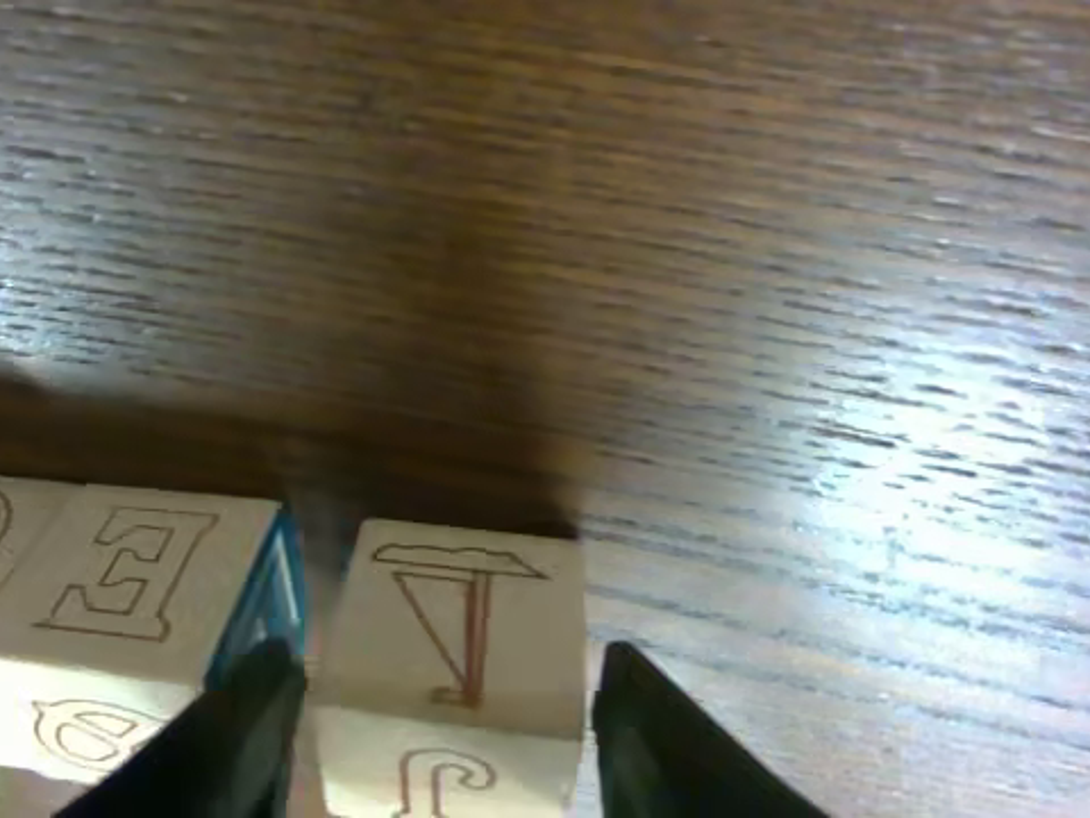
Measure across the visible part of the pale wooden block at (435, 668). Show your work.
True span ≈ 3.0 cm
Endpoints: (323, 668), (584, 668)
Apparent span = 584 − 323 = 261 px
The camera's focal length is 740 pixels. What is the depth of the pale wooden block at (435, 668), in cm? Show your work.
Depth = focal length × true span / apparent span = 740 × 3.0 / 261 = 8.5 cm
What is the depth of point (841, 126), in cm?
6.7
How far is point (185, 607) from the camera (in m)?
0.089
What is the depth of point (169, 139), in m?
0.076
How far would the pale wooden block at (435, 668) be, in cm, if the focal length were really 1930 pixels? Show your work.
Depth = focal length × true span / apparent span = 1930 × 3.0 / 261 = 22.2 cm
